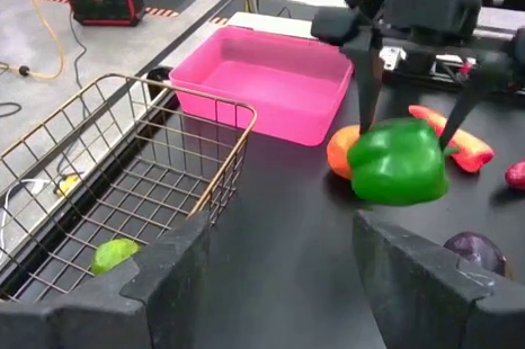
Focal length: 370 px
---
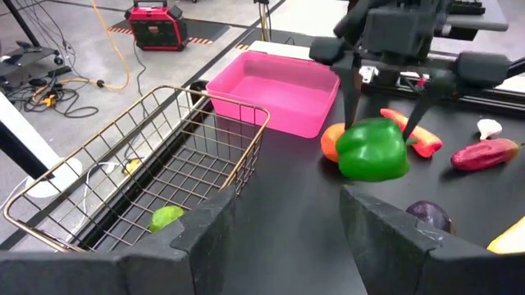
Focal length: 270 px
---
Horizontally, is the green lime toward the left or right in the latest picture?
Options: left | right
left
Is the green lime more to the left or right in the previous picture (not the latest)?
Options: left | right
left
